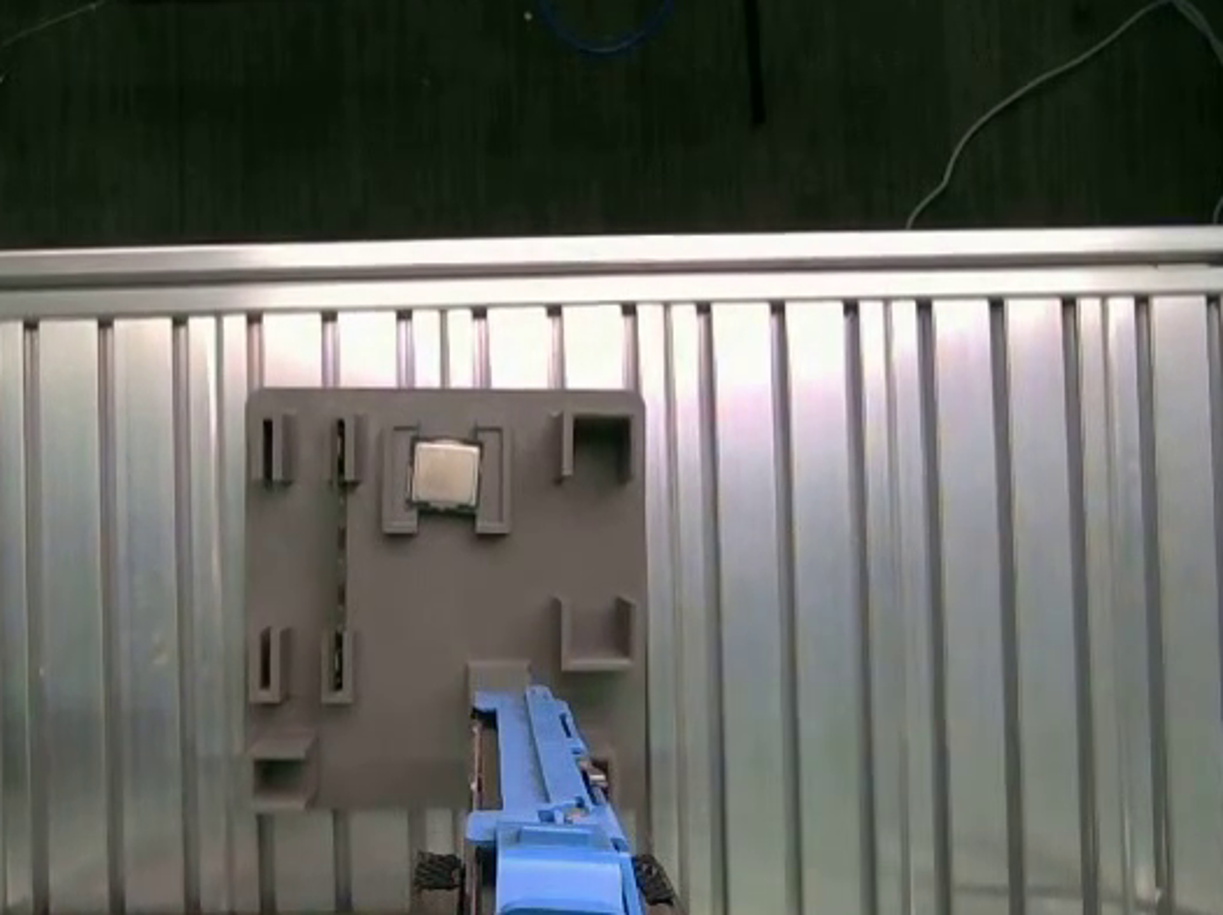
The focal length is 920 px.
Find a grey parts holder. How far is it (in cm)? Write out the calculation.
Position in the image: (448, 541)
Edge pixels: (445, 807), (449, 392)
Size in the image = √((449 − 445)² + (807 − 392)²) = 415 px
True size ≈ 21.4 cm
Distance = focal length × true size / size in the image = 920 × 21.4 / 415 = 47.4 cm
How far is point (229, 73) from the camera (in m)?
1.316
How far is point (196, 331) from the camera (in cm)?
48.5
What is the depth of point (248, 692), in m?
0.479
